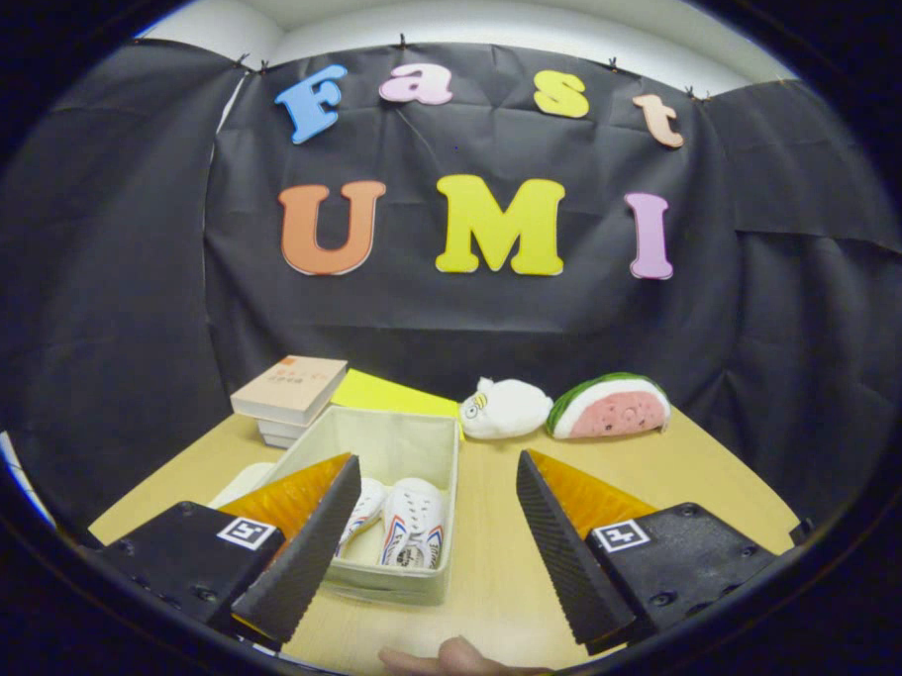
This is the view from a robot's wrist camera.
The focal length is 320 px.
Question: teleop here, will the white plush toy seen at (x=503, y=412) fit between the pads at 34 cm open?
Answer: Yes.

